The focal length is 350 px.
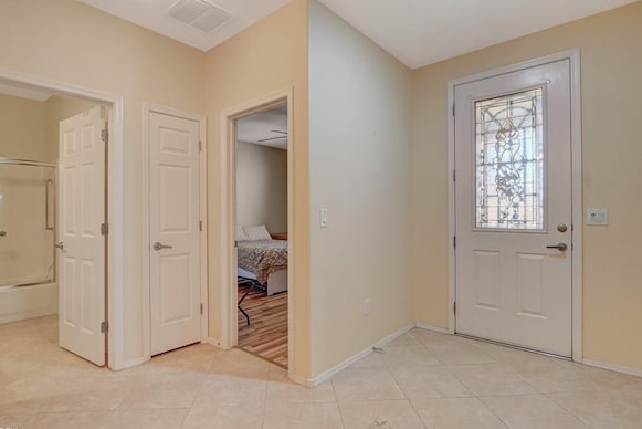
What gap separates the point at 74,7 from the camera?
2.36m

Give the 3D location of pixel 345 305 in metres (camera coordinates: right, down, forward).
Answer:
(0.18, 0.70, 2.67)

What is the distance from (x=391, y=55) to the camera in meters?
3.25

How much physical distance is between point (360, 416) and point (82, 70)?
2.94m

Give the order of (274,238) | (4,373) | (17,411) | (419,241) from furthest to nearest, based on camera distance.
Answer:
1. (274,238)
2. (419,241)
3. (4,373)
4. (17,411)

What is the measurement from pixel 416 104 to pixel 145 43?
2.55 m

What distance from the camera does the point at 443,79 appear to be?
3388 mm

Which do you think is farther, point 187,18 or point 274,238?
point 274,238

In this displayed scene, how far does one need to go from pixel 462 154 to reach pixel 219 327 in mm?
2715

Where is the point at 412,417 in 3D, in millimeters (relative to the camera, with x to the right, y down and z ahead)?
(524, 1165, 2017)

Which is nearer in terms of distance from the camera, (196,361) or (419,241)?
(196,361)

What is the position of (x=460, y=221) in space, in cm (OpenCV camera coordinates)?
(130, 7, 329)

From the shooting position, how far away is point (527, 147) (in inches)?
116

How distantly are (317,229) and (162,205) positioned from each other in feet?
4.50

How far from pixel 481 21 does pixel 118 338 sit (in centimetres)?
369

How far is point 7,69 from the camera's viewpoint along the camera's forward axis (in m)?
2.07

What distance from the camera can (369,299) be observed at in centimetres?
294

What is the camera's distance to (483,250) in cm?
317

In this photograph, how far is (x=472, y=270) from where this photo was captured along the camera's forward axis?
3.24 meters

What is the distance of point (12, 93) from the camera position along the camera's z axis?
3945 mm

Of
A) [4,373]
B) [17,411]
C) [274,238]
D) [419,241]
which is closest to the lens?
[17,411]

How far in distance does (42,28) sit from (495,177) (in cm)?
362

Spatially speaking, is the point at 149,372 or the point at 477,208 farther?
the point at 477,208
